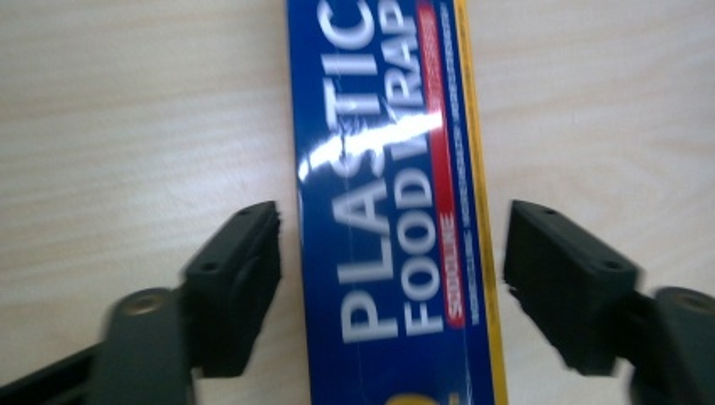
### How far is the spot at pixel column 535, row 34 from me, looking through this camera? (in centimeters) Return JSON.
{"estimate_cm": 16.9}

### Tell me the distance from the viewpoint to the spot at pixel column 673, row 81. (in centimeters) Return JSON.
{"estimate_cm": 18.6}

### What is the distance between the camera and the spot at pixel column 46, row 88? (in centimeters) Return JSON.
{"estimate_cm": 12.4}

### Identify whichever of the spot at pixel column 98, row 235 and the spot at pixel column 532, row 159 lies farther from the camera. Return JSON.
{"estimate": "spot at pixel column 532, row 159"}

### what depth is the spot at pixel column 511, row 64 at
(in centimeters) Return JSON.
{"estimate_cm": 16.4}

